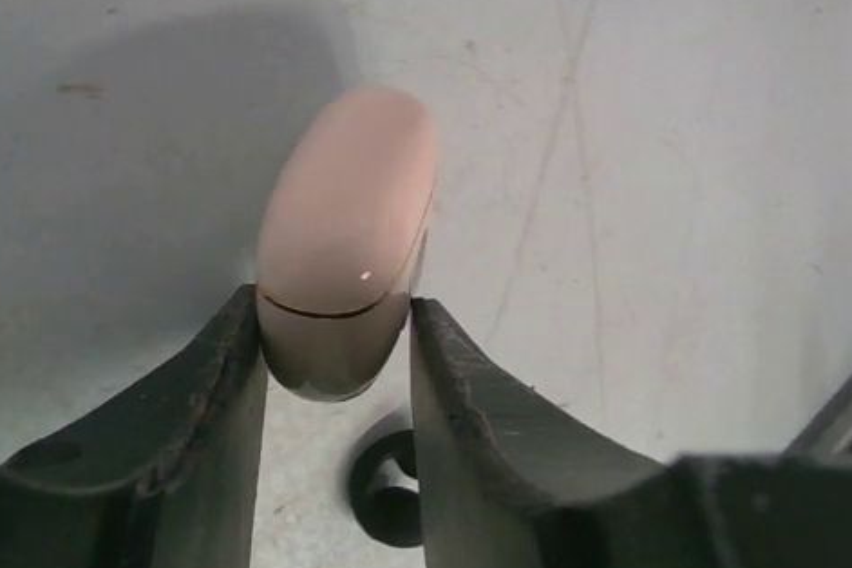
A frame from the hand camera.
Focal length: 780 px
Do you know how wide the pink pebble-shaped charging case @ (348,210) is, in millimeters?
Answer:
26 mm.
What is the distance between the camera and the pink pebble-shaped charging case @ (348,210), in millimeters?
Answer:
117 mm.
